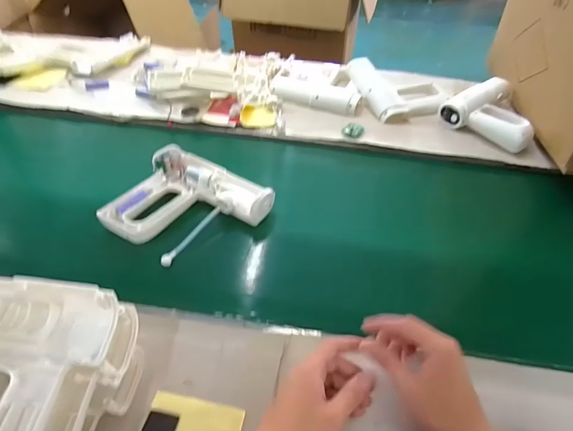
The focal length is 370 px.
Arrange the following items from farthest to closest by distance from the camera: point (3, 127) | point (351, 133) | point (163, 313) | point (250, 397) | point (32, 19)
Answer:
point (32, 19) → point (3, 127) → point (351, 133) → point (163, 313) → point (250, 397)

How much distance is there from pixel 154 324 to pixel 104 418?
106 millimetres

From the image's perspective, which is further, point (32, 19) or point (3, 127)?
point (32, 19)

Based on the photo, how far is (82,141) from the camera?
3.089ft

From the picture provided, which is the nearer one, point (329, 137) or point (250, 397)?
point (250, 397)

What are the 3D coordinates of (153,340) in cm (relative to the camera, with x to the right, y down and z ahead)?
(-15.6, 14.7, 44.2)

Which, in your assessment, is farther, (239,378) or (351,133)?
(351,133)

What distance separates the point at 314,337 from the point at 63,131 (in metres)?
0.84

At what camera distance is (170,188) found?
0.62 meters

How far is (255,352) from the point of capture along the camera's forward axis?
425mm

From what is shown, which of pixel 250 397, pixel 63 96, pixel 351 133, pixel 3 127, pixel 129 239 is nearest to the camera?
pixel 250 397

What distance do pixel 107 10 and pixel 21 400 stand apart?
6.508ft

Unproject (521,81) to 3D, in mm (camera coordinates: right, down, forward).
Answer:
(515, -294, 775)

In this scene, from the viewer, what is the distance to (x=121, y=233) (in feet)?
1.80

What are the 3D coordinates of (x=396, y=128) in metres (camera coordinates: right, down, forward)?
(0.235, -0.184, 0.765)

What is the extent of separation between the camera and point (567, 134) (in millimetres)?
617

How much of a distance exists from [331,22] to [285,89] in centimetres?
62.9

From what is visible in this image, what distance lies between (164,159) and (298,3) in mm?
943

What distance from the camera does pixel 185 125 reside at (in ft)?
2.53

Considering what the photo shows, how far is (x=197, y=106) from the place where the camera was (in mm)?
808

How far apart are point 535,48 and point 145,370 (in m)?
0.89

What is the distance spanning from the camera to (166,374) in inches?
16.53

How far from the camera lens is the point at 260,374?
41.2 cm
